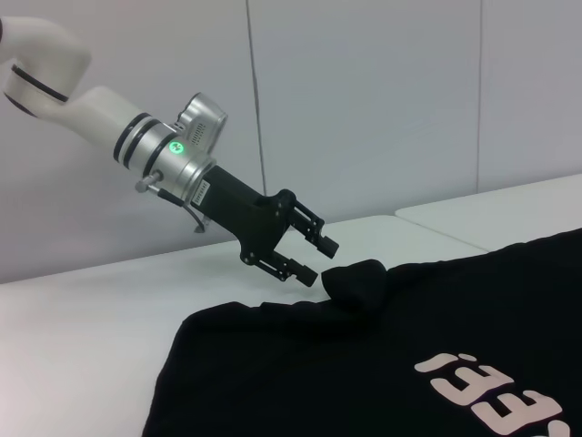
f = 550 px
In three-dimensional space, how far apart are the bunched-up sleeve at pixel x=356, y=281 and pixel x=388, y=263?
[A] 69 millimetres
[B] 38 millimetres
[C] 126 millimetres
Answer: [C] 126 millimetres
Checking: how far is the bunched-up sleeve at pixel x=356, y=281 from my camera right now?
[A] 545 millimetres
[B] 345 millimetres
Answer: [A] 545 millimetres
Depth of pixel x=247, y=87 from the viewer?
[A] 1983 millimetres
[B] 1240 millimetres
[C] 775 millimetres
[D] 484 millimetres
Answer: [C] 775 millimetres
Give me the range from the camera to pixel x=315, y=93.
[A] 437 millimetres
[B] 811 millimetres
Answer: [B] 811 millimetres
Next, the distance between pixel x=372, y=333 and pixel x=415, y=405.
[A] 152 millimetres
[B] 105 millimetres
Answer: [B] 105 millimetres
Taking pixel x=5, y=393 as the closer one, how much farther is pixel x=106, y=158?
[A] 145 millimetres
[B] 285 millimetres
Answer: [B] 285 millimetres
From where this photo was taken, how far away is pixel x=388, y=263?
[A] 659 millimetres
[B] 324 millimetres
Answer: [A] 659 millimetres
